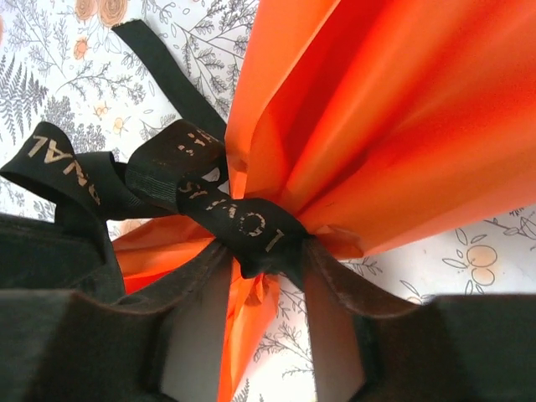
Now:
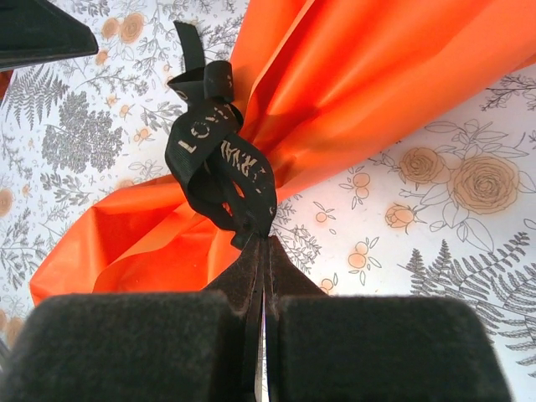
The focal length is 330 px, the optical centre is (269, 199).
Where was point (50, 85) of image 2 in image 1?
[26, 86]
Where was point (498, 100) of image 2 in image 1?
out of view
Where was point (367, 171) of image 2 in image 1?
[491, 242]
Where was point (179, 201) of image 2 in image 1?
hidden
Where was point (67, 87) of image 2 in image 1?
[46, 90]
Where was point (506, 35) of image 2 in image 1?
out of view
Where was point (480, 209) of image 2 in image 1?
out of view
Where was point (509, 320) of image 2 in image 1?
out of view
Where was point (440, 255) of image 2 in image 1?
out of view
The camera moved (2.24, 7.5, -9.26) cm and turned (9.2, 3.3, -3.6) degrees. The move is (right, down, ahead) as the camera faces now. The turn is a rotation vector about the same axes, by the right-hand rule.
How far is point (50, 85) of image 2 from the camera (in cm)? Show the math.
In image 1: (26, 86)
Lens distortion: small
Corrected for the turn = (26, 86) rotated by (-9.2, -3.3, 3.6) degrees = (13, 124)
Shift in y = 124 - 85 = 39 px
Pixels from centre = 124 - 199 = -75 px
Depth = (focal length · move down - pixels from centre · move ahead) / shift = (330 · 7.5 - (-75) · (-9.26)) / 39 = (2475 - 694.5) / 39 = 1780.5 / 39 = 45.7 cm
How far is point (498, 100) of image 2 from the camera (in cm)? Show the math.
In image 1: out of view, so can't triangulate
Depth ≈ 22.1 cm
